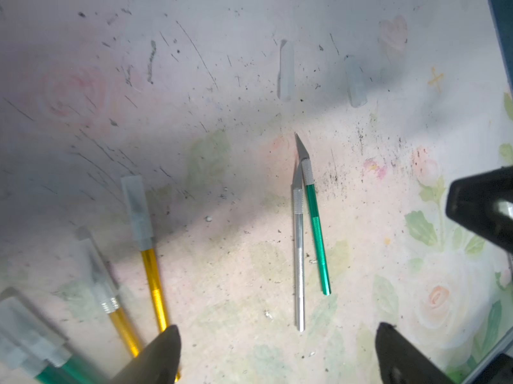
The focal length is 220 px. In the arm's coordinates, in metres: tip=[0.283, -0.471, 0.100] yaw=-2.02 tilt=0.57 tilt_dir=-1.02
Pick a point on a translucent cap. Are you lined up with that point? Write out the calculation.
Translucent cap: at (135, 200)
Spot straight below the gripper: (245, 271)
Error right in the image ≈ -0.074 m
Error up in the image ≈ 0.053 m
Image right, in the arm's axes = (cos(yaw), sin(yaw)) = (cos(-2.02), sin(-2.02)) = (-0.434, -0.901)
Image up, in the arm's axes = (-sin(yaw), cos(yaw)) = (0.901, -0.434)
Move = error right × image right + error up × image up = -0.074 × (-0.434, -0.901) + 0.053 × (0.901, -0.434) = (0.080, 0.044) m
Target = tip + move = (0.283, -0.471) + (0.080, 0.044) = (0.363, -0.427) m
Length of the move = √(0.080² + 0.044²) = 0.091 m
Lined up (within 0.02 m)? 0.091 ≥ 0.02, so no
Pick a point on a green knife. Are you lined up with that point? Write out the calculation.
Green knife: at (304, 157)
Spot straight below the gripper: (245, 271)
Error right in the image ≈ 0.049 m
Error up in the image ≈ 0.086 m
Image right, in the arm's axes = (cos(yaw), sin(yaw)) = (cos(-2.02), sin(-2.02)) = (-0.434, -0.901)
Image up, in the arm's axes = (-sin(yaw), cos(yaw)) = (0.901, -0.434)
Move = error right × image right + error up × image up = 0.049 × (-0.434, -0.901) + 0.086 × (0.901, -0.434) = (0.056, -0.081) m
Target = tip + move = (0.283, -0.471) + (0.056, -0.081) = (0.339, -0.552) m
Length of the move = √(0.056² + (-0.081)²) = 0.098 m
Lined up (within 0.02 m)? 0.098 ≥ 0.02, so no
